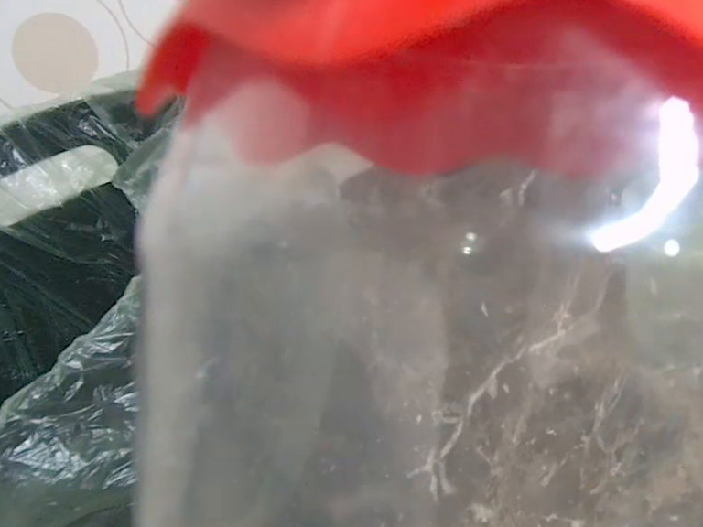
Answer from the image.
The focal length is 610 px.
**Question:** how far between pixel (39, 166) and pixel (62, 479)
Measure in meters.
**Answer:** I get 0.205m.

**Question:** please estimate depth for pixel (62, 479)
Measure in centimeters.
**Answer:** 18.1cm.

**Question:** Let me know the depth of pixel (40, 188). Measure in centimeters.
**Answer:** Maybe 35.1cm.

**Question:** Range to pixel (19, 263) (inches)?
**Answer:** That's 14.1in.

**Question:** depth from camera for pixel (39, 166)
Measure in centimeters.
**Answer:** About 34.6cm.

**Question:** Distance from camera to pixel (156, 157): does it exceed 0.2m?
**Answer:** Yep.

